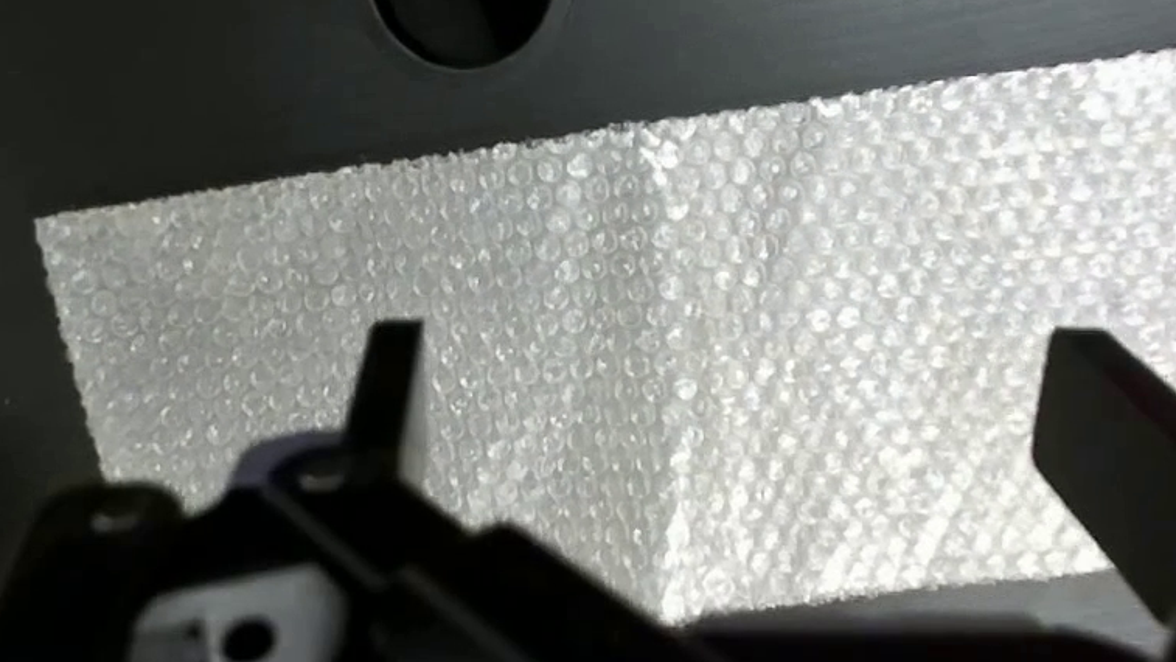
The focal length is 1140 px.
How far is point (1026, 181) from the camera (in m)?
0.449
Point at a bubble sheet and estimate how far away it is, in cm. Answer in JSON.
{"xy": [743, 299], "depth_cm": 46.5}
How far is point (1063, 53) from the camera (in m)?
0.442
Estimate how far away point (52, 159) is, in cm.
47.9
